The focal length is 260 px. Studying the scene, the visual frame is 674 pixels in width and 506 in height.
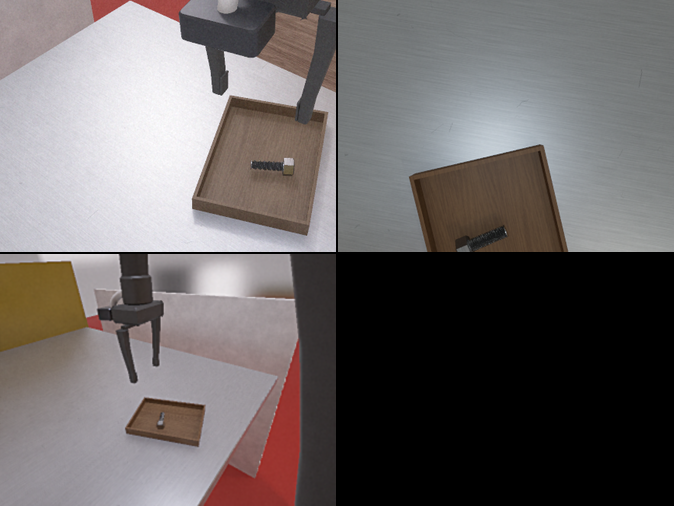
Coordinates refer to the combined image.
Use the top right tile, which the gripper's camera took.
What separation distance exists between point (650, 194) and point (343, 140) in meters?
0.301

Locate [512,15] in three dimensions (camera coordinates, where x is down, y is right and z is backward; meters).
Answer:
(-0.104, 0.005, -0.252)

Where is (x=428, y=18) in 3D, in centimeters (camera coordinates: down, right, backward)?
(-10.3, -7.5, -24.8)

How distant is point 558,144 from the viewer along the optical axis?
9.88 inches

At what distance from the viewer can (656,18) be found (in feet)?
0.845

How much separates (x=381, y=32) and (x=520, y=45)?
0.136 m

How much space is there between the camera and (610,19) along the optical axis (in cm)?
25.6

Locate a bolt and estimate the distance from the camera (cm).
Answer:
(479,242), 22.8 cm

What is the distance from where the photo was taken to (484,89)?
0.249 metres

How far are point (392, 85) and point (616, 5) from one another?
22.4 cm

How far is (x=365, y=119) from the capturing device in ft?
0.797

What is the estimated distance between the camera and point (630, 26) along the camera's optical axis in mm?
256

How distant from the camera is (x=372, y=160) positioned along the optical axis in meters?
0.242

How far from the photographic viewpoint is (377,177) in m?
0.242
